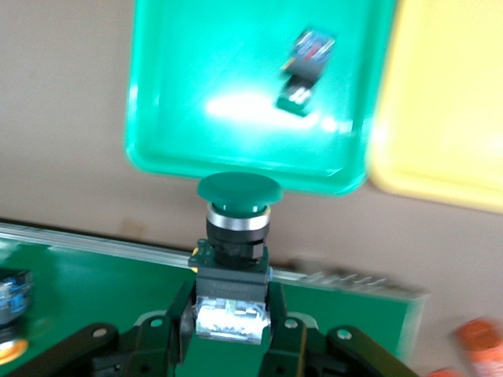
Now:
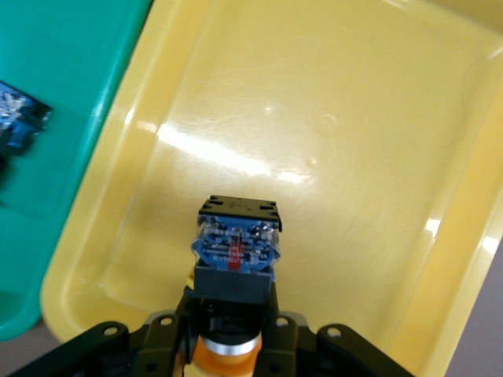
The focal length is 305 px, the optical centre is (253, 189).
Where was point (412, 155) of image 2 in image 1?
out of view
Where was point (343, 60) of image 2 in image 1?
out of view
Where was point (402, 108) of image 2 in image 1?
out of view
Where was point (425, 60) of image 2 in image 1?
out of view
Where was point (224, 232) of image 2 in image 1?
out of view
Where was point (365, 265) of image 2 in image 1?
out of view
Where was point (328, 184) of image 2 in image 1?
out of view
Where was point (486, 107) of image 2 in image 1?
out of view
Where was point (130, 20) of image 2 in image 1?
out of view
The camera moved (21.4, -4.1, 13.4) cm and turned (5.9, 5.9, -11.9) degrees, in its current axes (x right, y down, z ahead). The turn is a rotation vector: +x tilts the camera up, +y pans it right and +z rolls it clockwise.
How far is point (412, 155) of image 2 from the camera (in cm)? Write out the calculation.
Same point in image 1: out of view, so can't triangulate
Depth by eye ≈ 22.5 cm
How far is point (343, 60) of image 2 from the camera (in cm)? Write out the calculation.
Same point in image 1: out of view, so can't triangulate
Depth by eye ≈ 22.0 cm
